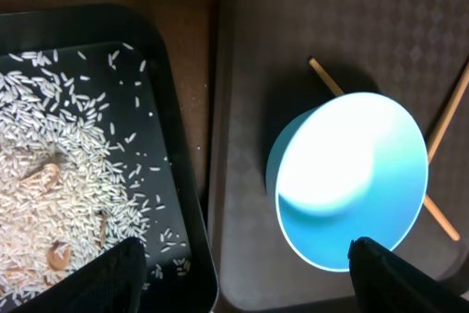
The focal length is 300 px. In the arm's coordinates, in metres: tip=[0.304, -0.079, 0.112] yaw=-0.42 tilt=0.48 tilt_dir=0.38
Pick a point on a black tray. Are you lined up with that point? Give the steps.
Black tray: at (184, 193)
Going straight down, the gripper lands at: (193, 186)
Error right in the picture ≈ -0.002 m
Error up in the picture ≈ -0.010 m
Picture right, in the arm's axes = (cos(yaw), sin(yaw)) = (cos(-0.42), sin(-0.42)) = (0.913, -0.408)
Picture up, in the arm's axes = (-sin(yaw), cos(yaw)) = (0.408, 0.913)
Move = error right × picture right + error up × picture up = -0.002 × (0.913, -0.408) + (-0.010) × (0.408, 0.913) = (-0.006, -0.008) m
New position = tip + move = (0.304, -0.079) + (-0.006, -0.008) = (0.298, -0.087) m
Distance to move = √((-0.006)² + (-0.008)²) = 0.010 m
Lined up (within 0.02 m)? 0.010 < 0.02, so yes
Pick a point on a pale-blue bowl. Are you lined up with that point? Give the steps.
Pale-blue bowl: at (347, 179)
Going straight down, the gripper lands at: (193, 186)
Error right in the picture ≈ 0.127 m
Error up in the picture ≈ -0.009 m (as if seen from straight overhead; perspective puts the point's pixel above the landing spot)
Picture right, in the arm's axes = (cos(yaw), sin(yaw)) = (cos(-0.42), sin(-0.42)) = (0.913, -0.408)
Picture up, in the arm's axes = (-sin(yaw), cos(yaw)) = (0.408, 0.913)
Move = error right × picture right + error up × picture up = 0.127 × (0.913, -0.408) + (-0.009) × (0.408, 0.913) = (0.112, -0.060) m
New position = tip + move = (0.304, -0.079) + (0.112, -0.060) = (0.416, -0.139) m
Distance to move = √(0.112² + (-0.060)²) = 0.127 m
Lined up (within 0.02 m)? 0.127 ≥ 0.02, so no
